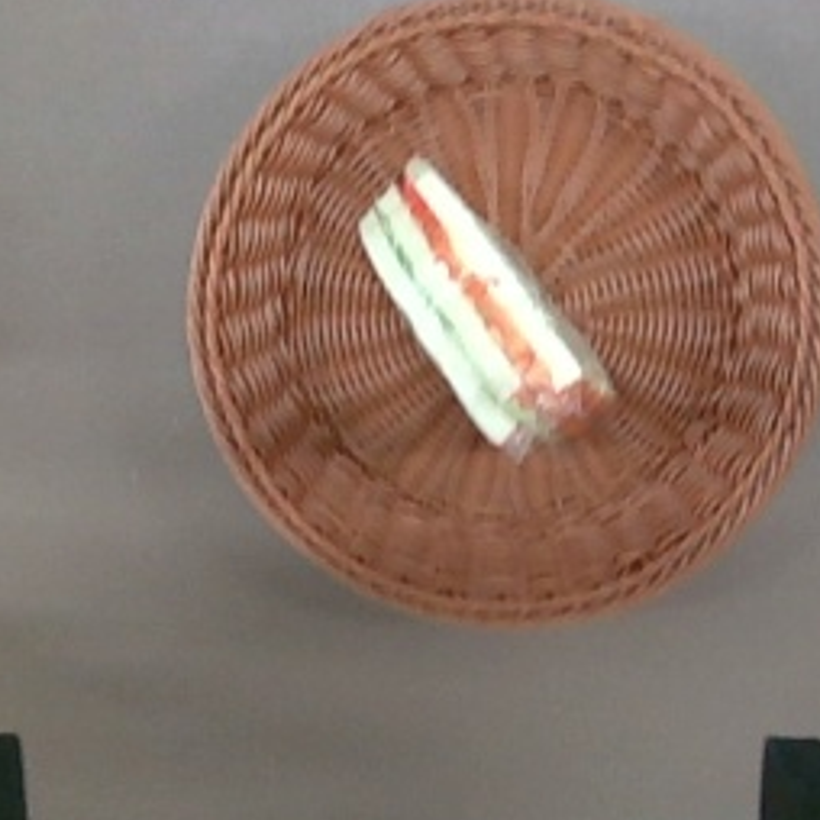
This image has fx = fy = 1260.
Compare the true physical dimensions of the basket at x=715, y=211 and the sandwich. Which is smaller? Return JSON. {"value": "sandwich"}
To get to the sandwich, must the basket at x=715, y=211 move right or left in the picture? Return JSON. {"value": "left"}
